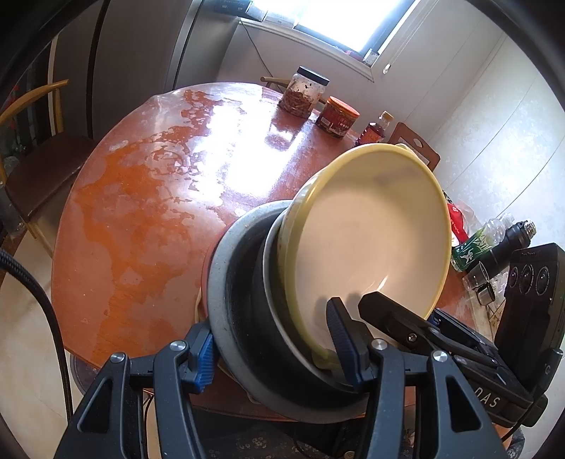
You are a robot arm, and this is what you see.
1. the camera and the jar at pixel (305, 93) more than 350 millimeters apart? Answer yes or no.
yes
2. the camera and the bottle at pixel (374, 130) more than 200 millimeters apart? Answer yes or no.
yes
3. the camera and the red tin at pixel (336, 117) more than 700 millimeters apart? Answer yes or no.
no
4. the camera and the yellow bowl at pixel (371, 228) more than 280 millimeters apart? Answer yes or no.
no
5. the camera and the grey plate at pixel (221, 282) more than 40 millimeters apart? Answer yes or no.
yes
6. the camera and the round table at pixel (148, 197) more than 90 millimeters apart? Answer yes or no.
yes
